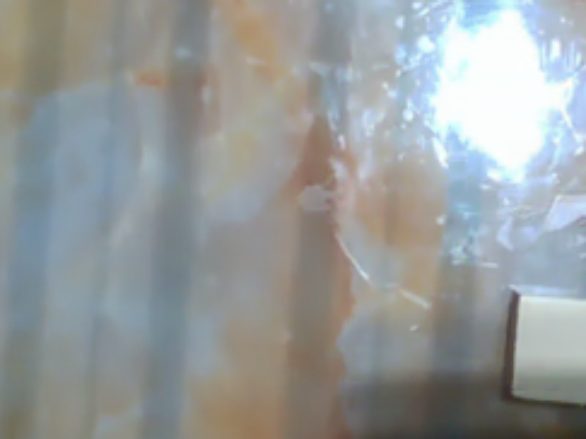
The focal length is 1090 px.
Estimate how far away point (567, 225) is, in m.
0.34
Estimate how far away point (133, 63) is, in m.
0.34
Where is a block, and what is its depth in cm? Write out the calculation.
Position in the image: (563, 348)
Endpoints: (558, 402), (565, 297)
Size in the image = √((565 - 558)² + (402 - 297)²) = 105 px
Physical size ≈ 3.0 cm
Depth = focal length · physical size / size in the image = 1090 · 3.0 / 105 = 31.1 cm
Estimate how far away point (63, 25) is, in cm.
34.4
